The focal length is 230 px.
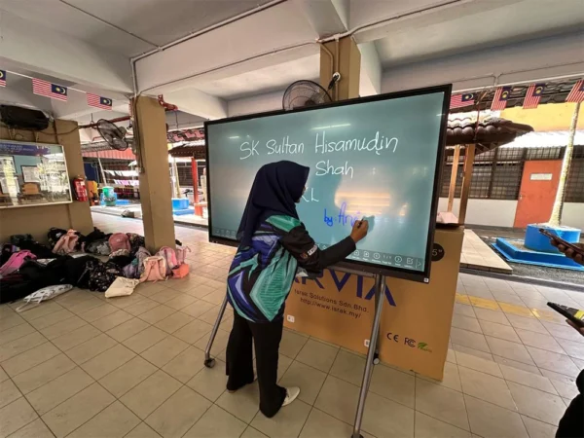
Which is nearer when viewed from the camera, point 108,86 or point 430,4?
point 430,4

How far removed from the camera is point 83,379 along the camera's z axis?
1.83 meters

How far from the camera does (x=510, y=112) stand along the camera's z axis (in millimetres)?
6516

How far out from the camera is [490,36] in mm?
2916

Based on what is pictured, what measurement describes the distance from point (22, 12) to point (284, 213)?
370 cm

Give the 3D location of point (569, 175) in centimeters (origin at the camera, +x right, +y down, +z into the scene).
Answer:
(927, -144, 769)

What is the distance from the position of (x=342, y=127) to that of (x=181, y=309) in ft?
8.98

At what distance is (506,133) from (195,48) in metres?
5.04

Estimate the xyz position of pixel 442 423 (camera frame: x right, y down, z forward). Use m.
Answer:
(0.99, 1.34, 1.51)

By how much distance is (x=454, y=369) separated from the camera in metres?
1.97

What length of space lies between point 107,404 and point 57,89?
4004 mm

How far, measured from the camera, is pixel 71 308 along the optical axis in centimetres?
283

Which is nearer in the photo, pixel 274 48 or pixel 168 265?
pixel 274 48

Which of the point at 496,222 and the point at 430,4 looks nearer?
the point at 430,4

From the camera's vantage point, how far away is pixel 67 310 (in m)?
2.76

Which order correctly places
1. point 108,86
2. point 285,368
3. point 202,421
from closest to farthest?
point 202,421, point 285,368, point 108,86

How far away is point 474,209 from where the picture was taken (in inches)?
345

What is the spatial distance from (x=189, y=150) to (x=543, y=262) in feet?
34.0

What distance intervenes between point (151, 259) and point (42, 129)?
3953 mm

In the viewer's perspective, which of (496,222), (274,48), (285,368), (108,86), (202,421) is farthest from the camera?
(496,222)

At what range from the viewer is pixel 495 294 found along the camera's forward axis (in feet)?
11.1

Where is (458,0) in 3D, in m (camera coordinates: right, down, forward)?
(1.21, -1.58, 1.67)

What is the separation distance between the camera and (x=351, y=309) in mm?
2133
